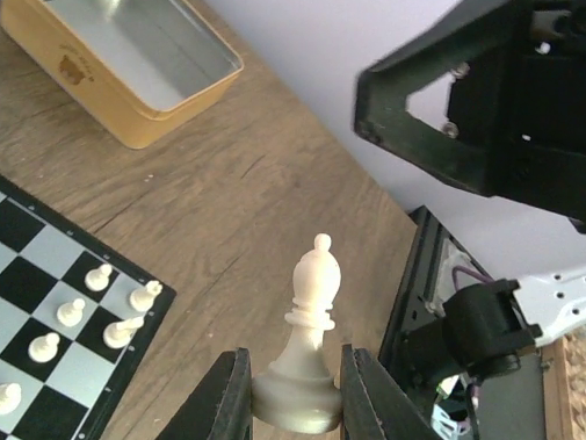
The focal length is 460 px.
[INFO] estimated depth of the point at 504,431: 59cm
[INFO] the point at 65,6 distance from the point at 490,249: 71cm
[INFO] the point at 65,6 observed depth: 47cm
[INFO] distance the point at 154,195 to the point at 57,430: 22cm
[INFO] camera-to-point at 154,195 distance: 43cm
